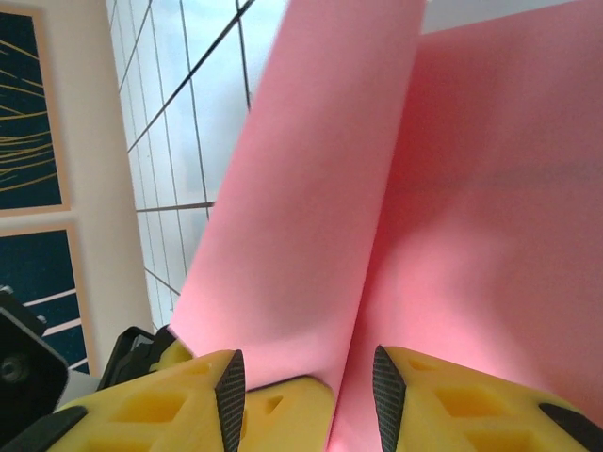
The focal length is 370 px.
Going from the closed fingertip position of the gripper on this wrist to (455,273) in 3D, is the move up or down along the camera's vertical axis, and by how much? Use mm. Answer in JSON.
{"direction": "up", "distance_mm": 22}

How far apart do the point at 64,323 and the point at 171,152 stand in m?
0.453

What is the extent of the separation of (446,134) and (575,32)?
34 millimetres

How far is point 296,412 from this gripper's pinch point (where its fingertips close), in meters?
0.028

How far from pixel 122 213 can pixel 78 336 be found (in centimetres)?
22.8

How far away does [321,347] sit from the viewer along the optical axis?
125 mm

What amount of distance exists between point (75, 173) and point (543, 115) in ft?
2.333

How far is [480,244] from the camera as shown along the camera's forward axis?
0.097 metres

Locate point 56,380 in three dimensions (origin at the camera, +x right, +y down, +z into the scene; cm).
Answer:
(-8.9, 5.5, 13.4)

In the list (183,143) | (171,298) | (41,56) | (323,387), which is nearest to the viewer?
(323,387)

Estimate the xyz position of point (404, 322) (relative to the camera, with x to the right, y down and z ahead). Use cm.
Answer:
(3.5, 3.1, 12.6)

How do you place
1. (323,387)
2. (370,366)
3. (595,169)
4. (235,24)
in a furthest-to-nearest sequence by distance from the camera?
(235,24) > (370,366) > (323,387) > (595,169)

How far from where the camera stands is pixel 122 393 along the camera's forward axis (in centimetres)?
6.9

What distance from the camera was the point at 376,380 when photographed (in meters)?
0.091

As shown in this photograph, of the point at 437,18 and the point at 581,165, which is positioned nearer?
the point at 581,165

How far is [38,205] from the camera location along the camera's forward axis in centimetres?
61.1

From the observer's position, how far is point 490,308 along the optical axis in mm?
98

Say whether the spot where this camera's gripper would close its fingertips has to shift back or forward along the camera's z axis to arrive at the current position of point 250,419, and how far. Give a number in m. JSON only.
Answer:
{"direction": "forward", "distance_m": 0.018}

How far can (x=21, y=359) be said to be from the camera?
124 millimetres

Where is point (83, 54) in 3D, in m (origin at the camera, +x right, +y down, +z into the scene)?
(-0.373, -0.301, 0.631)

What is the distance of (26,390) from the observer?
123 millimetres

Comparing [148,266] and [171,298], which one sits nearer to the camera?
[171,298]

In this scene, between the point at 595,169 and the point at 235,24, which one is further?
the point at 235,24

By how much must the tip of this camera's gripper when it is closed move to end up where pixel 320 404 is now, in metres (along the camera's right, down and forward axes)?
(0.004, 0.021, 0.024)

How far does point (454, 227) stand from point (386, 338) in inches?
2.05

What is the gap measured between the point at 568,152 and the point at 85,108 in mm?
730

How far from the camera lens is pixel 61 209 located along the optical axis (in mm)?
626
